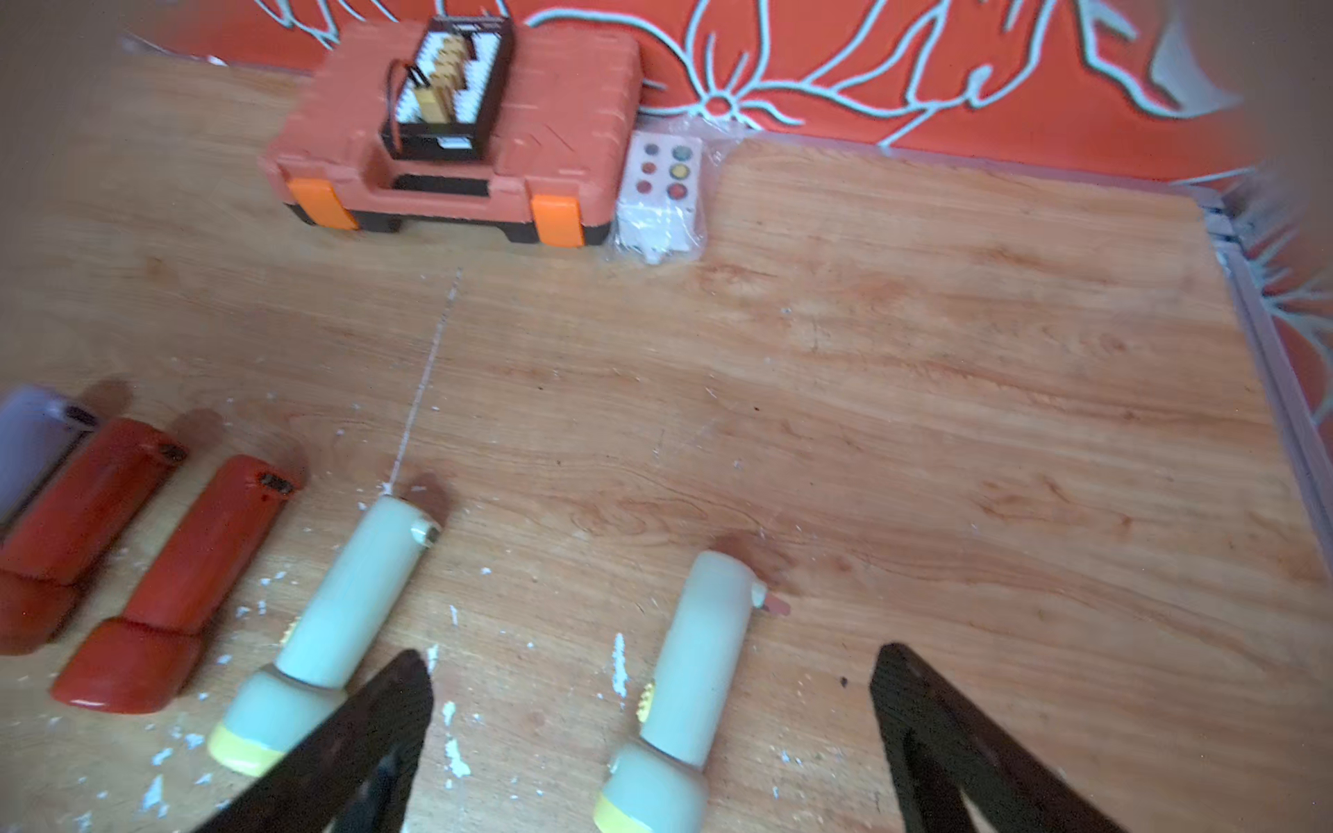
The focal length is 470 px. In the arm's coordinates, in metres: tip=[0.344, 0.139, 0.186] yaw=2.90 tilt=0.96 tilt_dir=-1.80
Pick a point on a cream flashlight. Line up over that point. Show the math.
Cream flashlight: at (693, 679)
Spot straight below the gripper: (661, 675)
Gap right in the image ≈ 0.015 m
Gap up in the image ≈ -0.002 m
Image right, in the arm's axes = (cos(yaw), sin(yaw)) = (cos(2.90), sin(2.90)) = (-0.971, 0.239)
Image up, in the arm's axes = (-sin(yaw), cos(yaw)) = (-0.239, -0.971)
Move = gap right × image right + gap up × image up = 0.015 × (-0.971, 0.239) + (-0.002) × (-0.239, -0.971) = (-0.014, 0.006) m
New position = tip + move = (0.344, 0.139) + (-0.014, 0.006) = (0.330, 0.145) m
Distance to move = √((-0.014)² + 0.006²) = 0.015 m
Lined up before the move (within 0.02 m)? 0.015 < 0.02, so yes
